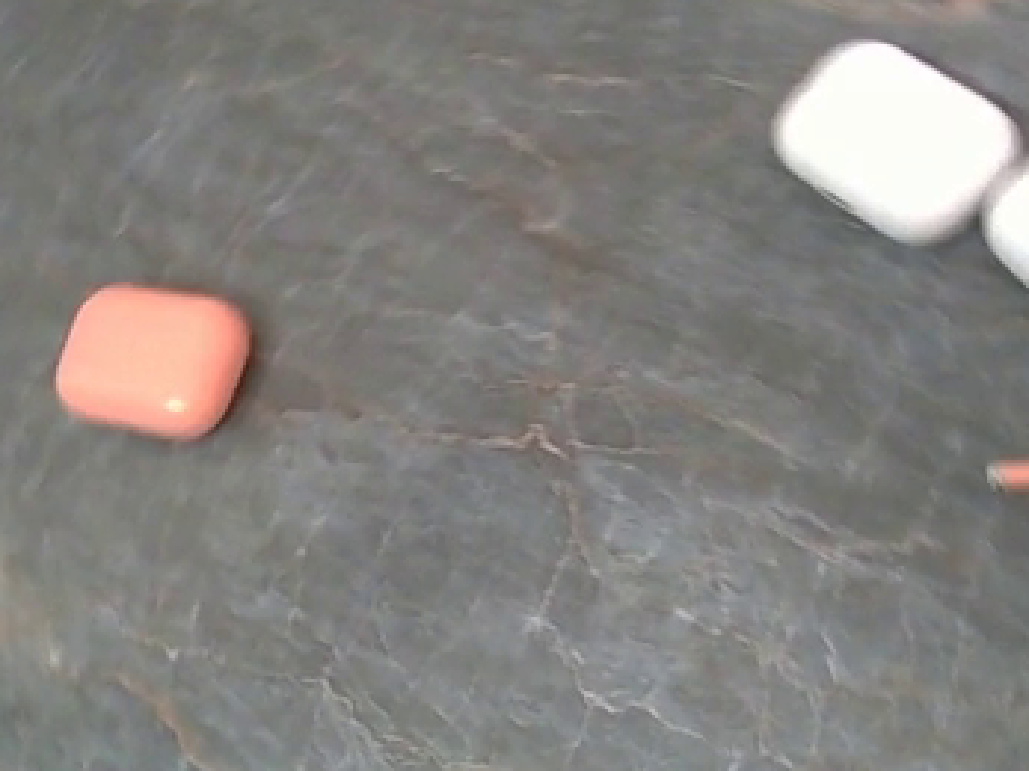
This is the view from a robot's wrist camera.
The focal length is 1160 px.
<question>Is the width of the white case located at (x=885, y=131) shorter than 2.7 cm?</question>
<answer>no</answer>
<question>Would the white case located at (x=885, y=131) have to shift to the right or to the left to be centred horizontally in the shot?</question>
<answer>left</answer>
